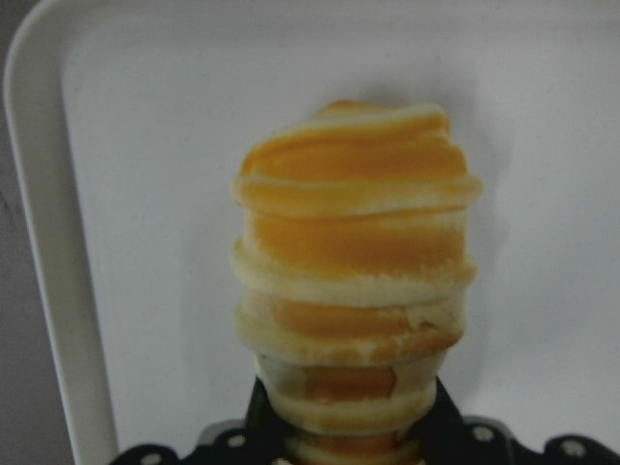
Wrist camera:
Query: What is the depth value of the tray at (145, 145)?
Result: about 13.8 cm
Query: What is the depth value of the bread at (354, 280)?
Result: about 10.1 cm
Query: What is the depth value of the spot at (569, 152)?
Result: about 13.3 cm
